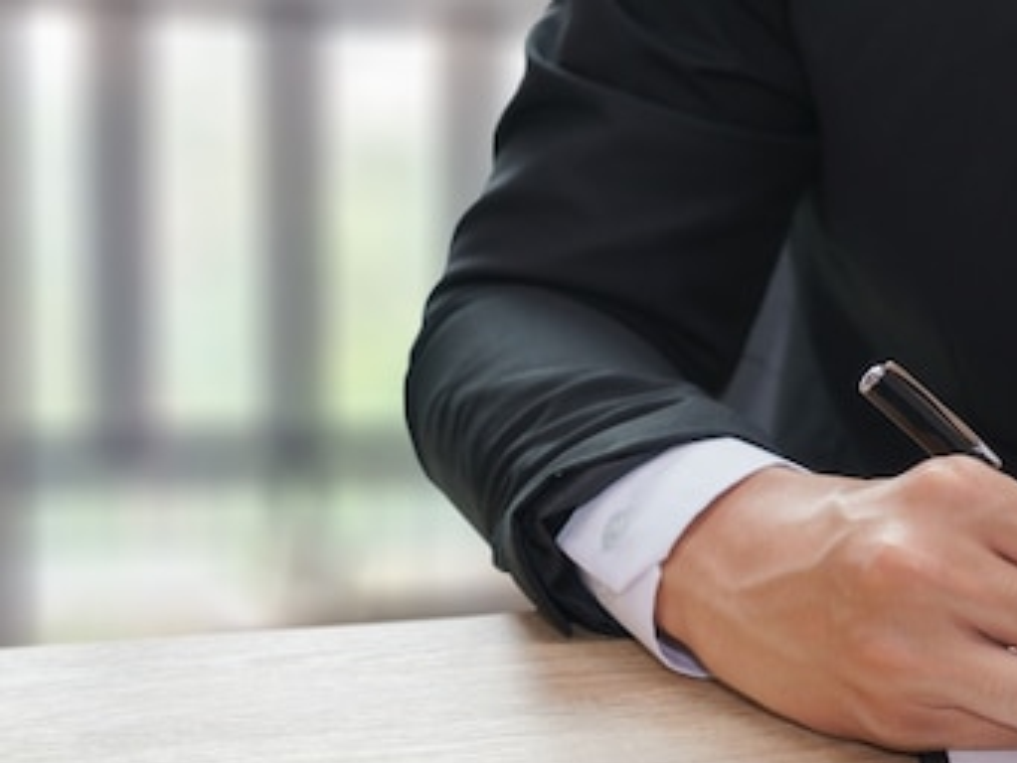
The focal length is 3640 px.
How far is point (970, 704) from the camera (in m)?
0.884
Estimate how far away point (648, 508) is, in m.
0.982
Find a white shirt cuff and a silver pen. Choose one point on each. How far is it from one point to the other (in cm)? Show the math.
White shirt cuff: pixel (651, 532), depth: about 97.4 cm
Silver pen: pixel (955, 439), depth: about 98.5 cm
Difference in the image plane: about 8.5 cm
Depth difference = 98.5 - 97.4 = 1.1 cm
Straight-line distance = sqrt(difference in the image plane^2 + depth difference^2) = sqrt(8.5^2 + 1.1^2) = 8.6 cm
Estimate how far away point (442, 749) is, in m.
0.902
